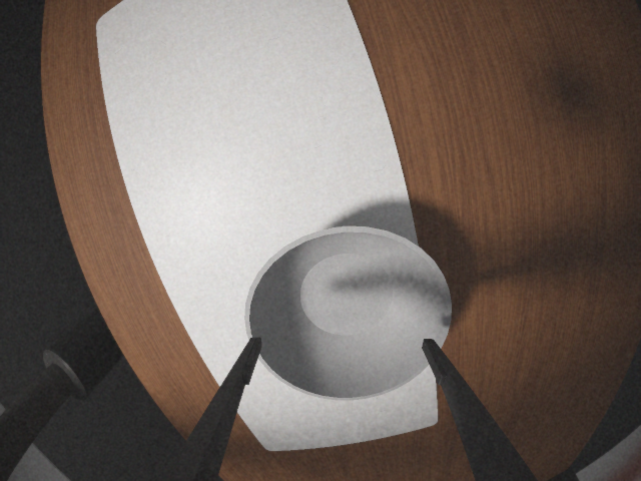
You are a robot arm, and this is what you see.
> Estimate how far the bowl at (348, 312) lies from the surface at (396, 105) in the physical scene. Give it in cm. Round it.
15 cm
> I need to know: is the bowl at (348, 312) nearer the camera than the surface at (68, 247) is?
yes
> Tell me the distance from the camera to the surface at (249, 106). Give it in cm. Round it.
17 cm
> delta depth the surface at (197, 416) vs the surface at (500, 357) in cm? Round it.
4 cm
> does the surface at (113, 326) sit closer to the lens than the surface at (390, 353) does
no
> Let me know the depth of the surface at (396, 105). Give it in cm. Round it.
17 cm
